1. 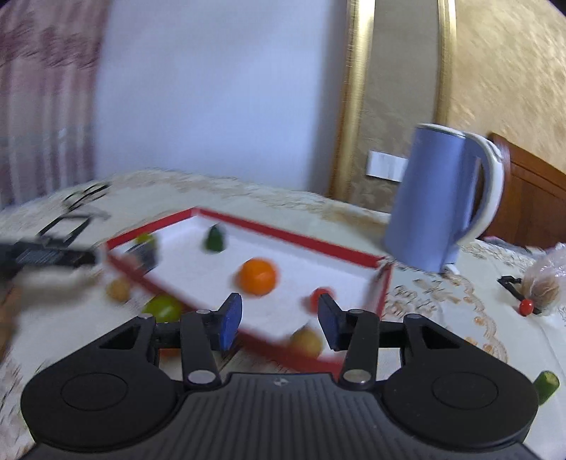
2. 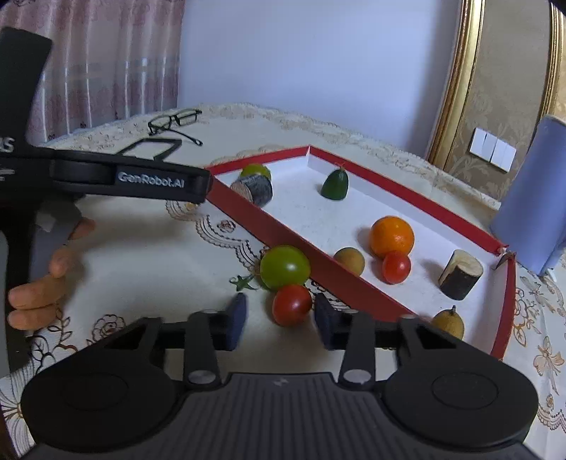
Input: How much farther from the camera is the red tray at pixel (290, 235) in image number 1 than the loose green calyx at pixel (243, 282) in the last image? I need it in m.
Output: 0.180 m
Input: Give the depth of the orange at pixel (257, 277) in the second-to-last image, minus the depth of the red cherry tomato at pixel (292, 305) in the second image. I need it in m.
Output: 0.117 m
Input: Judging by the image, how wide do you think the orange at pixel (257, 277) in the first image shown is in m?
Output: approx. 0.044 m
